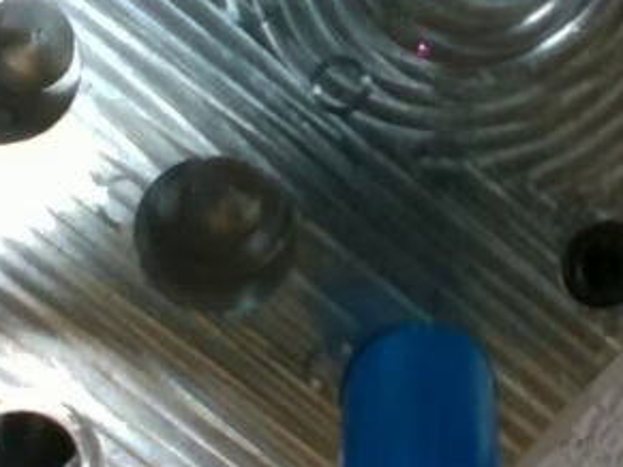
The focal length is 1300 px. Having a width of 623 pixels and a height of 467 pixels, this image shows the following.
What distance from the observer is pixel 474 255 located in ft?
0.495

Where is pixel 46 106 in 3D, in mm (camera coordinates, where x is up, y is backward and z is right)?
(14, -146, -29)

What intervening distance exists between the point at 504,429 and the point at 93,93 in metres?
0.062

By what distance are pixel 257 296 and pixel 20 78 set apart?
0.036 meters

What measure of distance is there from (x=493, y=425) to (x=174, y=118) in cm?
4.9

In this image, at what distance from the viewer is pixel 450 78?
14.6 cm

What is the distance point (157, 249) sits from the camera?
0.150 metres

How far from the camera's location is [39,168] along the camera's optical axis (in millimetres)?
148

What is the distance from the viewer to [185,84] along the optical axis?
146mm

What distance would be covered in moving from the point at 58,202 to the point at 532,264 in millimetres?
55

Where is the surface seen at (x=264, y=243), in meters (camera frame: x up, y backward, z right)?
(-0.001, -0.150, -0.005)

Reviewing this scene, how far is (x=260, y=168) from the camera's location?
0.148m

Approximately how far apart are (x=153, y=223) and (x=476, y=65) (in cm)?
4.1

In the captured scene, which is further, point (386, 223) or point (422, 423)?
point (386, 223)

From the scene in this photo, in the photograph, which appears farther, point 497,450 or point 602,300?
point 602,300

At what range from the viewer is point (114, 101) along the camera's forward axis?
146 millimetres

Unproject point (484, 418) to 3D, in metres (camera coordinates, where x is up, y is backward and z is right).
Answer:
(-0.018, -0.128, 0.017)

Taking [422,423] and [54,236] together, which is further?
[54,236]

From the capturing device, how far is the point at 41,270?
0.151 meters

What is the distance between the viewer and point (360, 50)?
145mm

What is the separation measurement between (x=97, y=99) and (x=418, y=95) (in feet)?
0.117
